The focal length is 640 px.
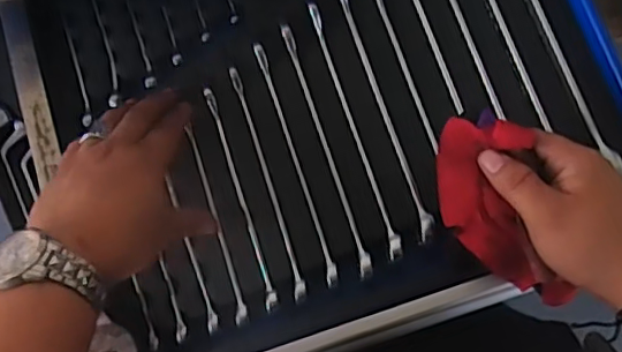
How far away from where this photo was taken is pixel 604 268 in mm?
393

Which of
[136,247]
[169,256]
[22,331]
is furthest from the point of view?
[169,256]

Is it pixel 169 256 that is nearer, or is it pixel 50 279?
pixel 50 279

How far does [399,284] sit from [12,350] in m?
0.27

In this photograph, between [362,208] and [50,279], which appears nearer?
[50,279]

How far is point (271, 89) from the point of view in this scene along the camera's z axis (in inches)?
20.23

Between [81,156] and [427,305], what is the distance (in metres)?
0.27

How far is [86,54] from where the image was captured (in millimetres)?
521

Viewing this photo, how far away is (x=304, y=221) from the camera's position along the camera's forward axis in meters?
0.49

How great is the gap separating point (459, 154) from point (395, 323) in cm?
13.6

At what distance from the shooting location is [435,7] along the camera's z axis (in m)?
0.53

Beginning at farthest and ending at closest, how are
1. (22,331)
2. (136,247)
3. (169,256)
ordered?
1. (169,256)
2. (136,247)
3. (22,331)

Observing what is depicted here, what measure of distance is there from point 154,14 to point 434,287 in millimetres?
313

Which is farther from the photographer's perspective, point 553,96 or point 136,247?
point 553,96

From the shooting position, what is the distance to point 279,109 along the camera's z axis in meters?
0.51

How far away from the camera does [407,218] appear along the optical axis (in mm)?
492

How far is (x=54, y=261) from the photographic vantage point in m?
0.36

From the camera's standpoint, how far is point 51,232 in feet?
1.24

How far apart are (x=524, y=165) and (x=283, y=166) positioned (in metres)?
0.18

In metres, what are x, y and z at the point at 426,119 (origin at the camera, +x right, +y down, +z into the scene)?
(0.091, -0.044, 0.505)

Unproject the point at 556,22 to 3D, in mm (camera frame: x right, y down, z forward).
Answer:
(198, -123, 519)

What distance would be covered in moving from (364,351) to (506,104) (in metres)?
0.22

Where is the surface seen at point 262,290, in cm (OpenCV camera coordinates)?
(-3.7, 8.6, 48.3)
